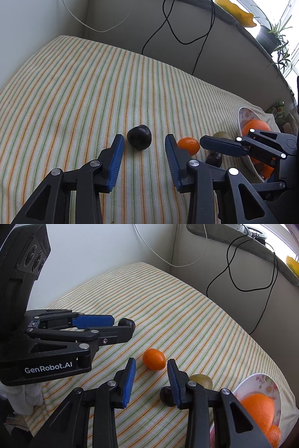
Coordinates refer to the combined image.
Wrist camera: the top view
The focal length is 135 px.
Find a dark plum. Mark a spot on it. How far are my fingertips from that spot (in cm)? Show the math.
Where the fingertips would meet: at (144, 137), depth ≈ 13.1 cm
Dark plum: at (139, 137), depth ≈ 12.6 cm
Ahead = object depth - fingertip depth = 12.6 - 13.1 = -0.5 cm
Right of the fingertips ≈ -0.5 cm
Down from the fingertips ≈ -0.2 cm
Total distance = √(ahead² + right² + down²) = √((-0.5)² + (-0.5)² + (-0.2)²) = 0.7 cm
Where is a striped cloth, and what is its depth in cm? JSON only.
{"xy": [71, 93], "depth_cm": 14.5}
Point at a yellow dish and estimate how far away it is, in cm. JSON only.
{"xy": [235, 11], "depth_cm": 31.1}
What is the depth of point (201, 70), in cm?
48.6
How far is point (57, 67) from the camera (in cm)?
16.1
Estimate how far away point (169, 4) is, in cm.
29.7
